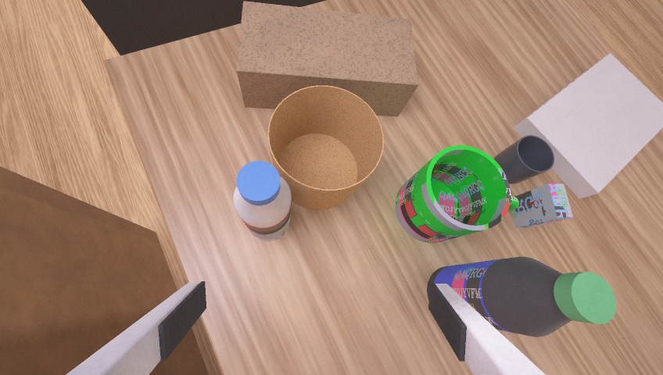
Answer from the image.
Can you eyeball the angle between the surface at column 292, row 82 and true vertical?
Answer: 0°
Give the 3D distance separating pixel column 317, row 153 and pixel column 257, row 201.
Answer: 17cm
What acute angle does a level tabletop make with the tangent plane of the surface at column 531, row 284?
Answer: 64°
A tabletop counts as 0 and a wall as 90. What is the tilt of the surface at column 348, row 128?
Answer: 87°
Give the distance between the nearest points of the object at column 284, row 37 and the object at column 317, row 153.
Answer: 3cm
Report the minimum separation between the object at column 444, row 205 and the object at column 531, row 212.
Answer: 4cm
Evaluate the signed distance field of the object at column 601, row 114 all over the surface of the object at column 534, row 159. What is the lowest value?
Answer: 3cm
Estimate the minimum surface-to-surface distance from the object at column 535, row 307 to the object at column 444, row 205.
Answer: 3cm
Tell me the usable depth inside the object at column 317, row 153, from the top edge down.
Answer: 9cm
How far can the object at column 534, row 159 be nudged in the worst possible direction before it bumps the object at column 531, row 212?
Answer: 2cm
